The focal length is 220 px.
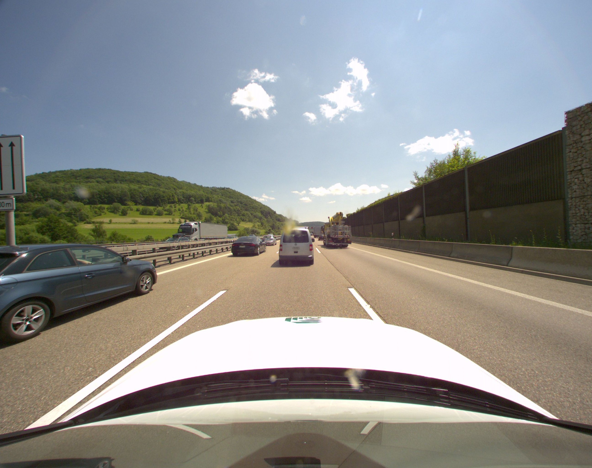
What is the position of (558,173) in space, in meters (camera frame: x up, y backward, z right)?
(2.39, -9.07, 10.58)

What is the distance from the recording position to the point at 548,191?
947cm

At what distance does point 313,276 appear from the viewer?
25.7ft

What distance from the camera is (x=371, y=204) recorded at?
34181mm

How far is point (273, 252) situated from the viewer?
18975mm

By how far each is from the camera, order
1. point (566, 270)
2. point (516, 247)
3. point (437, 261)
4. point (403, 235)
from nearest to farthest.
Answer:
point (566, 270) < point (516, 247) < point (437, 261) < point (403, 235)

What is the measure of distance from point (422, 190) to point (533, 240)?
37.4ft

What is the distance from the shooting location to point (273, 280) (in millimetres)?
7359

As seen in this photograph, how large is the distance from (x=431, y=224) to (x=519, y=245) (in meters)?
9.44

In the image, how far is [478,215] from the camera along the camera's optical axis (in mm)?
13043

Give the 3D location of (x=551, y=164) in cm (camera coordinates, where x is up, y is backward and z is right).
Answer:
(281, -932, 1055)

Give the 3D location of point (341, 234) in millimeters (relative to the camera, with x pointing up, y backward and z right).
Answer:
(-226, -23091, 4280)

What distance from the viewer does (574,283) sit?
637cm

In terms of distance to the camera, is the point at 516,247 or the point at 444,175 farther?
the point at 444,175

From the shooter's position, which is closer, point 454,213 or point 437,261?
point 437,261

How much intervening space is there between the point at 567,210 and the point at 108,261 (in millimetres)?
15193

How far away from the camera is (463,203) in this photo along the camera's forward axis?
14.2 m

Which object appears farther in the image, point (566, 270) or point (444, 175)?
point (444, 175)

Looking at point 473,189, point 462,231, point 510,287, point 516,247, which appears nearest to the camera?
point 510,287

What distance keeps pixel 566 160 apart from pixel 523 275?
5153 millimetres

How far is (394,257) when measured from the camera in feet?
44.2

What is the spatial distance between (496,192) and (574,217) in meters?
3.70

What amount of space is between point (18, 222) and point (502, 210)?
89.6 metres
